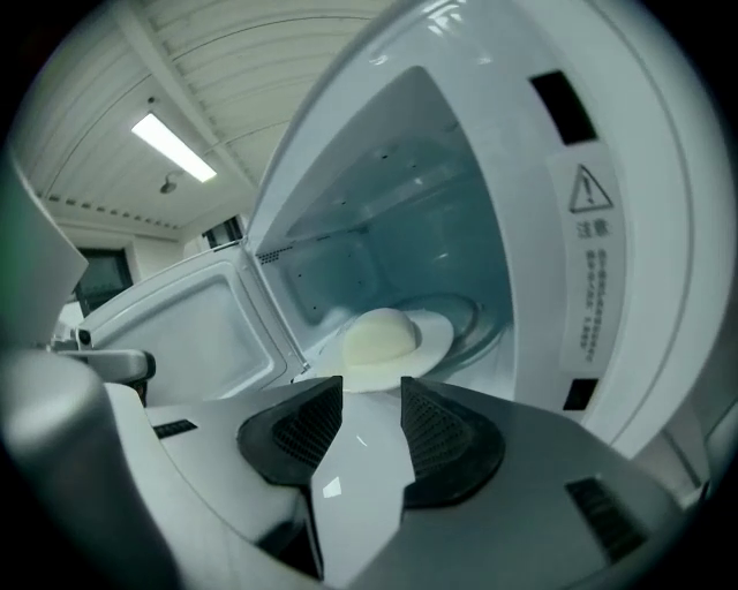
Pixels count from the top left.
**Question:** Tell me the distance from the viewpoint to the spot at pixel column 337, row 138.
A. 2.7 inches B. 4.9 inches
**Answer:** A

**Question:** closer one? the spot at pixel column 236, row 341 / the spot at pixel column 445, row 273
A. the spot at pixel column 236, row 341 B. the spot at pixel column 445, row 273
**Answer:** A

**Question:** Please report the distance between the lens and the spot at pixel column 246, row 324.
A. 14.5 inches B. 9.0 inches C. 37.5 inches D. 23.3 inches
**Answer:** B

